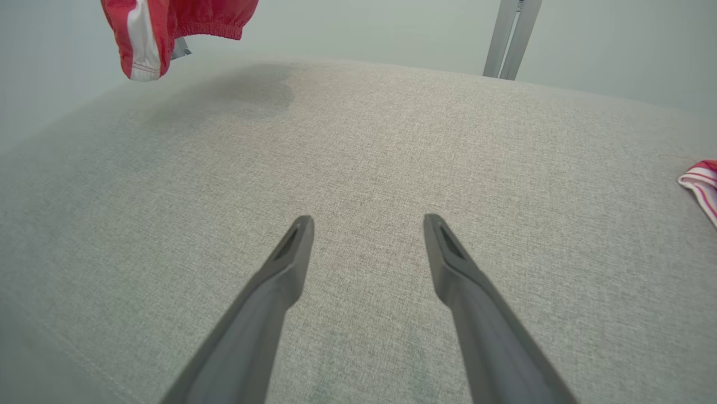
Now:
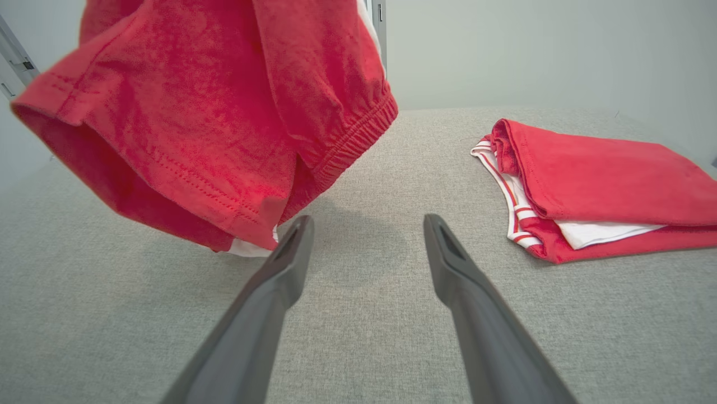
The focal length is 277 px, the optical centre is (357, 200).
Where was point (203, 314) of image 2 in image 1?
[302, 315]
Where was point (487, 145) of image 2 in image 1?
[709, 176]
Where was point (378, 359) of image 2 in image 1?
out of view
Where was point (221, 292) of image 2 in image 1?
[327, 291]
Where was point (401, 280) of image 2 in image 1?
[580, 359]
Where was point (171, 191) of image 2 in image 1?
moved
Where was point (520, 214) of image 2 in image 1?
out of view
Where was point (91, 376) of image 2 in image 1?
[167, 347]
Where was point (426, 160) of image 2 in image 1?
[613, 175]
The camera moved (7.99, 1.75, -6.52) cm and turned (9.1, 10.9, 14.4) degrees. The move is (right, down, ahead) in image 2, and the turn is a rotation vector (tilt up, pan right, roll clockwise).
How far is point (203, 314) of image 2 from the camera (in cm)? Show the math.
Same point in image 1: (302, 315)
Lens distortion: small
Without the rotation = (302, 315) rotated by (-9.1, -10.9, -14.4) degrees = (279, 397)
Shift in y = 397 - 314 = 83 px
Pixels from centre = 397 - 200 = 197 px
Depth = (focal length * move down - pixels from centre * move ahead) / shift = (277 * 1.75 - 197 * (-6.52)) / 83 = (484.75 - (-1284.44)) / 83 = 1769.19 / 83 = 21.3 cm
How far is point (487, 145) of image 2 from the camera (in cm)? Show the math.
Same point in image 1: (709, 176)
Lens distortion: too large to triangulate
Estimated depth: about 33.1 cm
